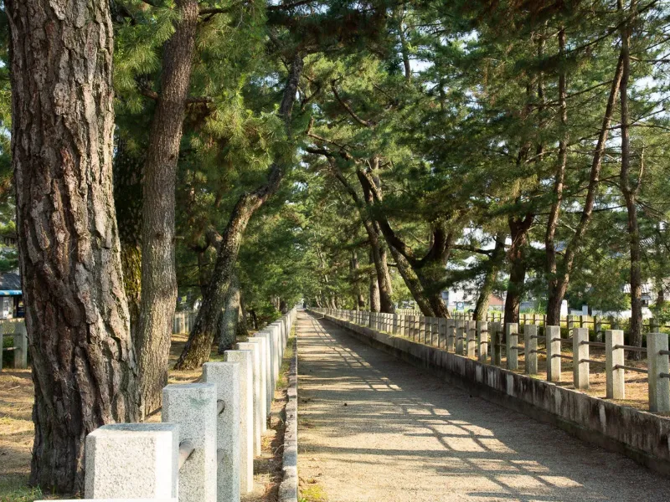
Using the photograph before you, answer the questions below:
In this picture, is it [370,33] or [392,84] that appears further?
[392,84]

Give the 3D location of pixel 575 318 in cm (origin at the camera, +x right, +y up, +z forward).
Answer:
(932, -261, 2711)

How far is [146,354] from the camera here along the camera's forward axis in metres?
9.59

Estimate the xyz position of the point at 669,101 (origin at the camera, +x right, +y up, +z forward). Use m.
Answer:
(7.09, 3.17, 14.82)

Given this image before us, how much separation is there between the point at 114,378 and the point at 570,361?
1167cm

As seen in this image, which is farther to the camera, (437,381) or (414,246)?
(414,246)

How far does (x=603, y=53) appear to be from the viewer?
51.4 ft

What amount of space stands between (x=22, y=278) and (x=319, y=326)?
49.8 m

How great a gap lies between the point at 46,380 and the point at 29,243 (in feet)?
3.44

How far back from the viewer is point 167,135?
9.42m

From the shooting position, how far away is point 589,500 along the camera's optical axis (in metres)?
6.07

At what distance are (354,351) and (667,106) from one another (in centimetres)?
1516

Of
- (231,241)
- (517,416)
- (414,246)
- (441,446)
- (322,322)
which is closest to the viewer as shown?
(441,446)

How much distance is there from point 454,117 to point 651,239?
539 cm

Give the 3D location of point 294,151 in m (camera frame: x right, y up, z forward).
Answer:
(-0.69, 1.70, 11.94)

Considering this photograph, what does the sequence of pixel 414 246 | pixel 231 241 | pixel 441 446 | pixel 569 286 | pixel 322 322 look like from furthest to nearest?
pixel 322 322, pixel 414 246, pixel 569 286, pixel 231 241, pixel 441 446

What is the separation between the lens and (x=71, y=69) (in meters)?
5.33

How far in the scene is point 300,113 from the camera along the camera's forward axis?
47.4 feet

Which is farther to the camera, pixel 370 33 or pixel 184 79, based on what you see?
pixel 370 33

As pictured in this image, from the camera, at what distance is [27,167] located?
5266 mm

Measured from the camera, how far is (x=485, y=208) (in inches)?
665

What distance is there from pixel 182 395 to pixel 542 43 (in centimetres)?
1393

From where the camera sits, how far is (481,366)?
43.5ft
